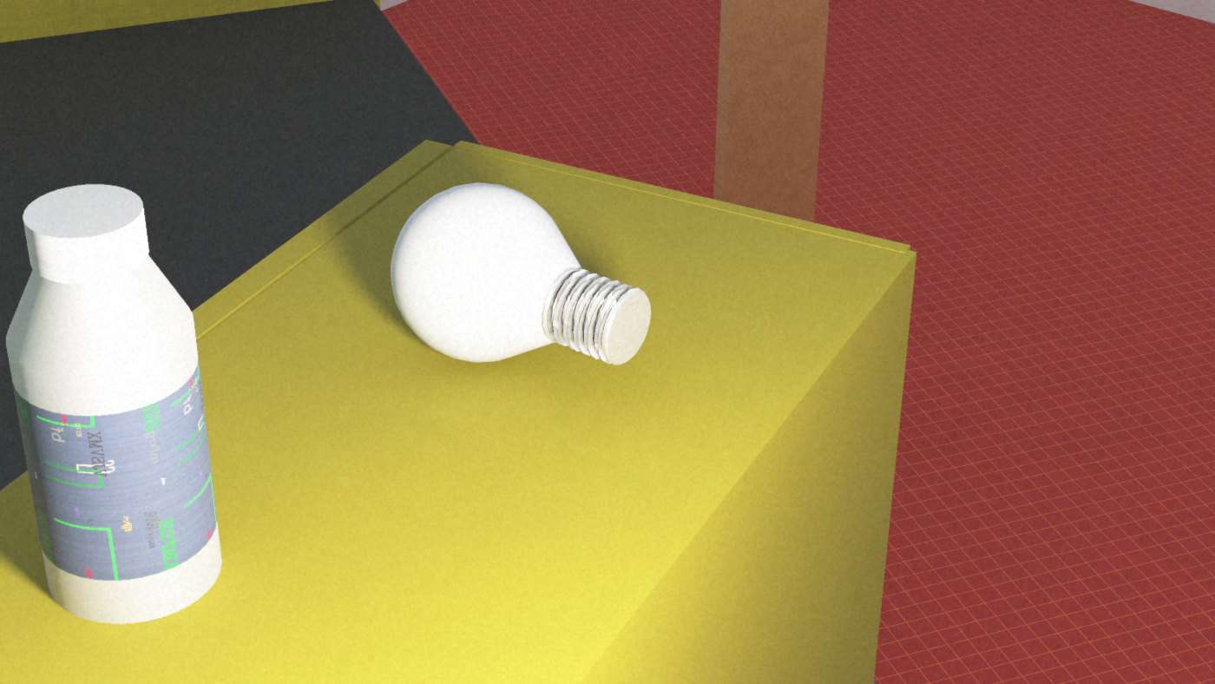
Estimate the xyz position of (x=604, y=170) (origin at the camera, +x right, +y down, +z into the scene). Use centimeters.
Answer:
(-0.5, -29.8, 346.7)

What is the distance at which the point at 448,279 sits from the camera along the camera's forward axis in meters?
0.63

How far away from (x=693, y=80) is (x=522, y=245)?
3206 mm

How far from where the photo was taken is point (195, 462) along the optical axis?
54.0 centimetres

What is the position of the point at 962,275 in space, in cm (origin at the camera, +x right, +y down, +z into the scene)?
(56.3, -10.5, 315.7)

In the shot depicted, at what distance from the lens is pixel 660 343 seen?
0.68 meters

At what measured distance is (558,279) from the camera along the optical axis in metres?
0.63

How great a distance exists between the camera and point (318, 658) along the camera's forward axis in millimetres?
537

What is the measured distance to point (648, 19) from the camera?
405.8 centimetres

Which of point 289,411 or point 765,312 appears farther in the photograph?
point 765,312

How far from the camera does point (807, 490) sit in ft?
2.23

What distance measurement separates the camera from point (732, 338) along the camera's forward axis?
26.81 inches

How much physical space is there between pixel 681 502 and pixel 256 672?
14.0cm

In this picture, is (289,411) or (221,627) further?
(289,411)

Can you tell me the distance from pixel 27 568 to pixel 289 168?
1.33 m

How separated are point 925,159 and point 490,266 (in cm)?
296.1

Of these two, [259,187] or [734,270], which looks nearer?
[734,270]
